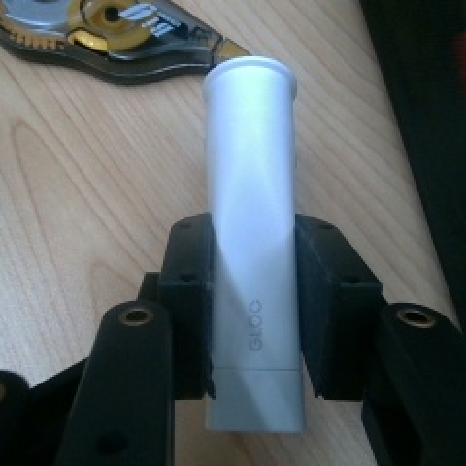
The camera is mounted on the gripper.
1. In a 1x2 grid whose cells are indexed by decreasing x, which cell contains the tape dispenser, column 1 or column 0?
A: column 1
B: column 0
A
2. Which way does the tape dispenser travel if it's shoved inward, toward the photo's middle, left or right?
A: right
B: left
A
